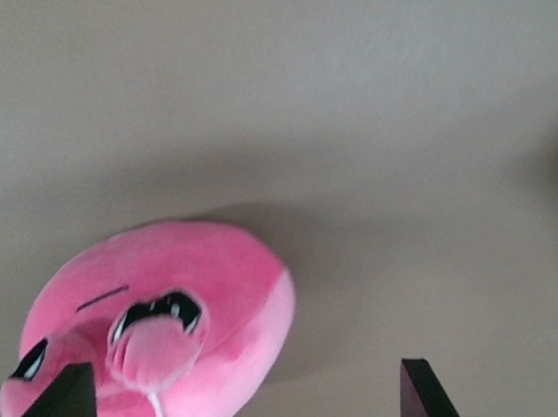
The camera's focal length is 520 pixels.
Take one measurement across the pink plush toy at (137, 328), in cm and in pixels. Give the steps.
Actual size ≈ 15.0 cm
Edges: (35, 301), (269, 365)
Size in pixels = √((269 − 35)² + (365 − 301)²) = 243 px
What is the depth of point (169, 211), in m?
0.42
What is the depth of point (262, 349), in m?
0.33
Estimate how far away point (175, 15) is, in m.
0.40
